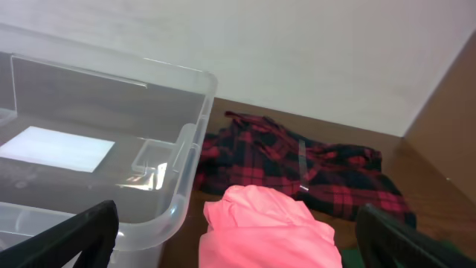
Q1. What's the approach-axis offset to the pink garment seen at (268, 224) from the fingertips?
A1. Approx. 0.126 meters.

Q2. What's the remaining forward stroke to the container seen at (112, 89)?
A2. Approx. 0.277 meters.

Q3. sideways move needed to align with the pink garment?
A3. Right by 0.034 meters.

Q4. Where does the pink garment lie vertically with respect to the gripper's line of approach, according to the wrist camera?
A4. Down by 0.128 meters.

